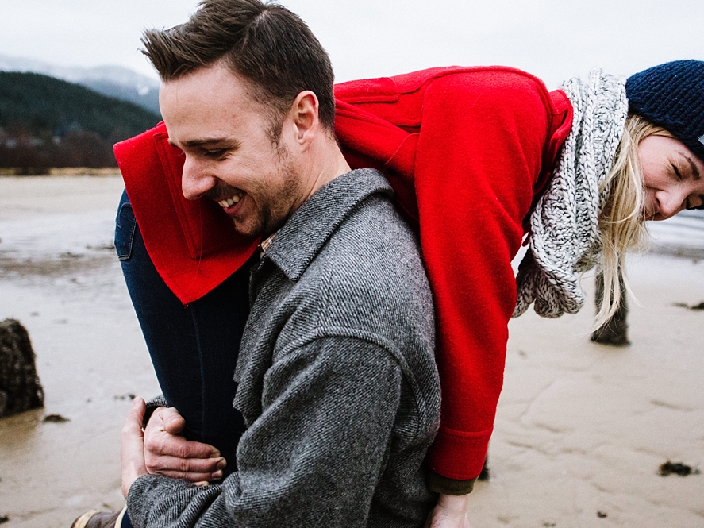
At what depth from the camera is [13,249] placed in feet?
39.3

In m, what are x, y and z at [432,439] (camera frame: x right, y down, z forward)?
(0.19, 0.42, 1.37)

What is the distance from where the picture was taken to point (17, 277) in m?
9.19

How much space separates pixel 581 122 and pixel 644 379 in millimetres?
4597

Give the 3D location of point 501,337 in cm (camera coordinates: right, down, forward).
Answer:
(37, 18, 144)

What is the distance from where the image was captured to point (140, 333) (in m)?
6.65

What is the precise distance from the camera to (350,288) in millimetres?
1167

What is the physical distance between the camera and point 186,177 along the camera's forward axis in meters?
1.43

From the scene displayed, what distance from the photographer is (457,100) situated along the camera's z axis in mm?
1551

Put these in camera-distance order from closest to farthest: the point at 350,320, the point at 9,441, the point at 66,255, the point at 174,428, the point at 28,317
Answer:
the point at 350,320 → the point at 174,428 → the point at 9,441 → the point at 28,317 → the point at 66,255

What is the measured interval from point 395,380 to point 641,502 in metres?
3.19

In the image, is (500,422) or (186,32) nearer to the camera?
(186,32)

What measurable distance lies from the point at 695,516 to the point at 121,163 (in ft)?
12.1

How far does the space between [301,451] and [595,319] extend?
4.67ft

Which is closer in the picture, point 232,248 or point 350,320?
point 350,320

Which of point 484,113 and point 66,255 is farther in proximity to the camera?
point 66,255

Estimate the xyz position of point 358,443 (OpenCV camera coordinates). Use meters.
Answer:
(0.01, 0.35, 1.12)

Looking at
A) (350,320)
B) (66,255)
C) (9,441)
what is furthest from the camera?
(66,255)

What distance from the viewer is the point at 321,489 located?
110 centimetres

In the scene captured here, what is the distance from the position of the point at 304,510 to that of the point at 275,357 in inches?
12.1

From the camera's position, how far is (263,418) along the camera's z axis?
113cm

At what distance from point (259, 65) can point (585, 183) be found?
95 cm

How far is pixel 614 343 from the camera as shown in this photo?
6.42 metres
